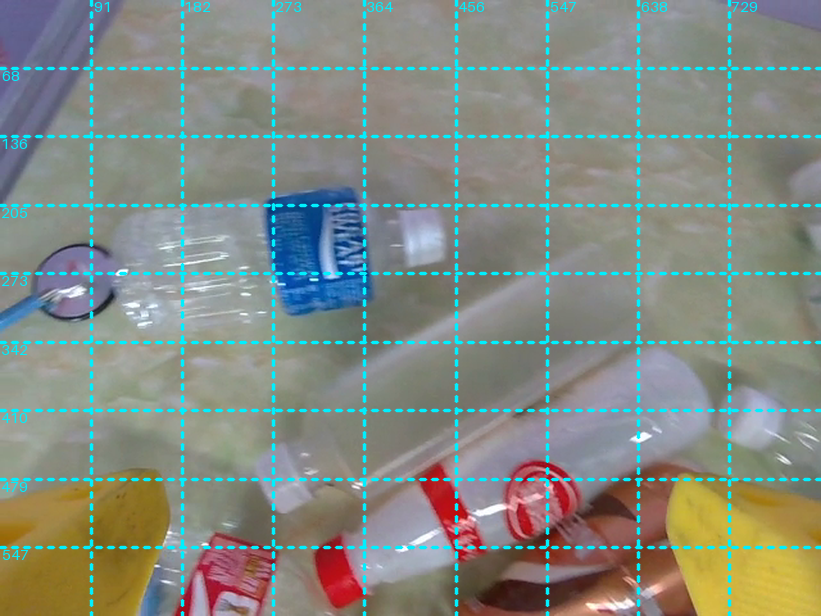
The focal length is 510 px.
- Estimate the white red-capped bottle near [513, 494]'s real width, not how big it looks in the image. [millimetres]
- approximately 50 millimetres
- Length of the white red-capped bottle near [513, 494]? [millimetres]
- approximately 203 millimetres
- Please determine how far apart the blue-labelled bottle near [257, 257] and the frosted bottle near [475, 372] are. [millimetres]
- approximately 117 millimetres
